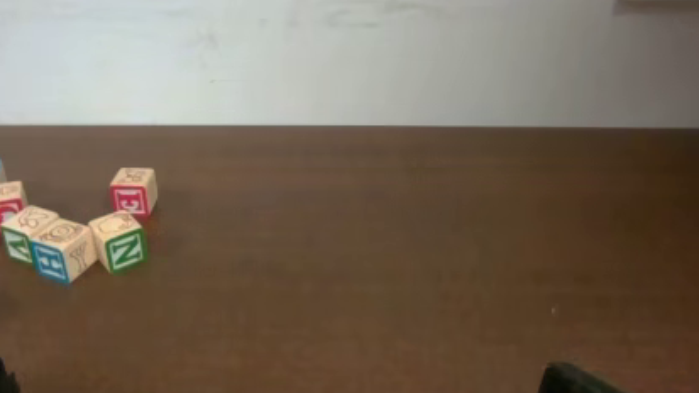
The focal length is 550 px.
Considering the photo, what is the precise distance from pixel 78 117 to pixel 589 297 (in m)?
0.534

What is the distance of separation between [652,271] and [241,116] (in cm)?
41.2

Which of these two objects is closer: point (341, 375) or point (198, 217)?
point (341, 375)

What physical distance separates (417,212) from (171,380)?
25.4cm

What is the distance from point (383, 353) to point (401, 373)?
17 millimetres

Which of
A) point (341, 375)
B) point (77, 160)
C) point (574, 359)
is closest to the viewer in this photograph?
point (341, 375)

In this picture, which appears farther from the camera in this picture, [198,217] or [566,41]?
[566,41]

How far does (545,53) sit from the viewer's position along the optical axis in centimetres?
61.3

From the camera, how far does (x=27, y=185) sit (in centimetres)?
47.7

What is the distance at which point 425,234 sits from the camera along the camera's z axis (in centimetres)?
45.3

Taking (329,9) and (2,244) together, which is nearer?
(2,244)

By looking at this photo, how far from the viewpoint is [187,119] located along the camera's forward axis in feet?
1.995

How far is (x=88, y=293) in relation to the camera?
35.9 cm

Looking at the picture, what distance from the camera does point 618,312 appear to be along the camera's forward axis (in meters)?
0.389

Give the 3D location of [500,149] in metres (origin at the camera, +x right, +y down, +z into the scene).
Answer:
(0.155, -0.049, 0.600)

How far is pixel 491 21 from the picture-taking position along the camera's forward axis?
58.8 centimetres

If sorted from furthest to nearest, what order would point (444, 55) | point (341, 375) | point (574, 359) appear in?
point (444, 55) > point (574, 359) > point (341, 375)

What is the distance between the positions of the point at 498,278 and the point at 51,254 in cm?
31.5

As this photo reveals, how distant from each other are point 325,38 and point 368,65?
0.180 feet

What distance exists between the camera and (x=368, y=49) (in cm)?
58.9

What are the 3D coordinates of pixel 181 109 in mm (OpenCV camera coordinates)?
(-190, -99, 601)

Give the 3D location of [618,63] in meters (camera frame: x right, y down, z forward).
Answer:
(0.284, -0.143, 0.627)

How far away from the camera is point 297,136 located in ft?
1.978
